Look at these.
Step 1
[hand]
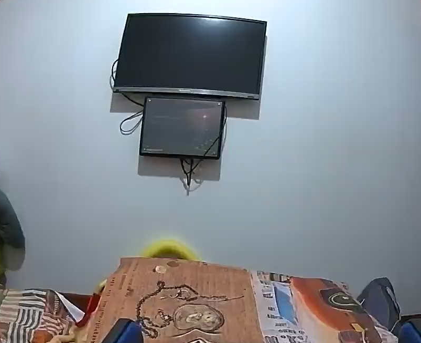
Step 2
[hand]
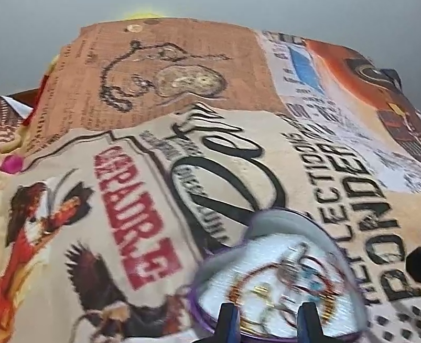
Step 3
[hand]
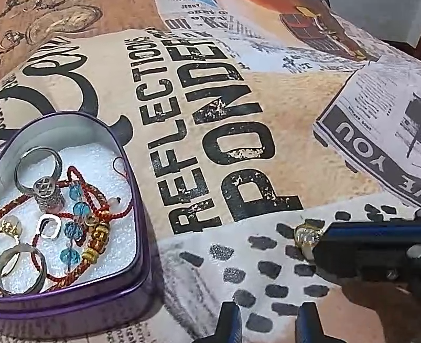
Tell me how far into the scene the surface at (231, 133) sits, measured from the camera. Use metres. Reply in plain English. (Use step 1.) Maybe 1.64 m.
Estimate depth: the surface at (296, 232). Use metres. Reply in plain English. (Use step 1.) It's 1.65 m away.
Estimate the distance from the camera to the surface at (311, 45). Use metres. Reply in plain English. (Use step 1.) About 1.65 m from the camera.
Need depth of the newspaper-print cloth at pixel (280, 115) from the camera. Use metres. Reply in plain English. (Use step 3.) It's roughly 0.20 m from the lens.
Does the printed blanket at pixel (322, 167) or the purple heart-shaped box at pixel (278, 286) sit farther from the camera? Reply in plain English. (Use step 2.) The printed blanket lies farther out.
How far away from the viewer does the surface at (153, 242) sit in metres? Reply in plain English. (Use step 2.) Around 0.22 m.
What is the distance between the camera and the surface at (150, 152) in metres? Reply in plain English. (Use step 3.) About 0.18 m.
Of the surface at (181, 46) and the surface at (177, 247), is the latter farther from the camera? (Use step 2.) No
